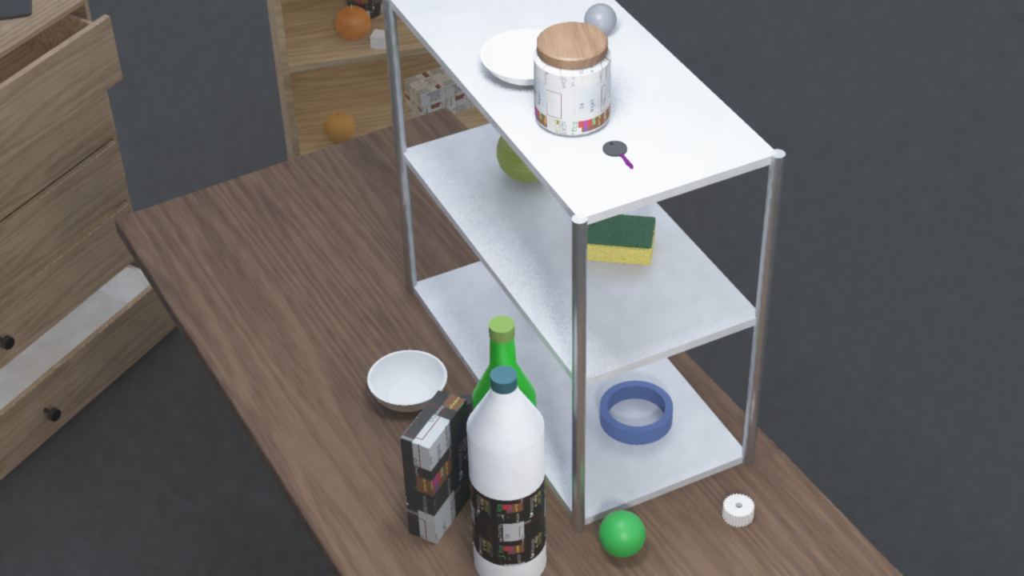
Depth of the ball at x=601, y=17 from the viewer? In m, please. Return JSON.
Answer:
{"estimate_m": 2.01}
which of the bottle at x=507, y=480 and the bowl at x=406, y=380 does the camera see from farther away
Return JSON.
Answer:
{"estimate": "bowl"}
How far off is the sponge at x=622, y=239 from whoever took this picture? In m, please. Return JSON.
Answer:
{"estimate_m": 2.07}
